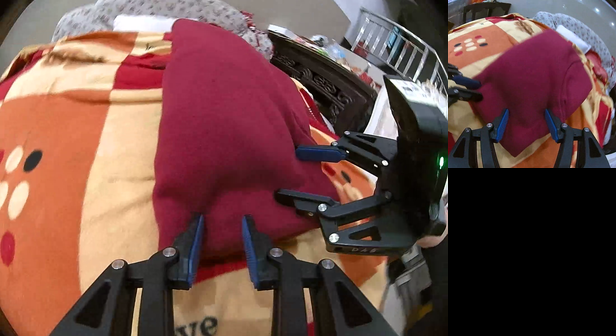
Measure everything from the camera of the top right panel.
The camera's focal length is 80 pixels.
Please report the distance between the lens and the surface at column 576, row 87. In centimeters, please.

13.0 centimeters

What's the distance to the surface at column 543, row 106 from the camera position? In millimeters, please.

118 millimeters

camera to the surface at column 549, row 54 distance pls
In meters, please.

0.133 meters

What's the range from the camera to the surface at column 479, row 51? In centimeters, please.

20.5 centimeters

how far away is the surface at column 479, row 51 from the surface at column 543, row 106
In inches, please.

10.0 inches

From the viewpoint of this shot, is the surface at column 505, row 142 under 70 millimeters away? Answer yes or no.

no

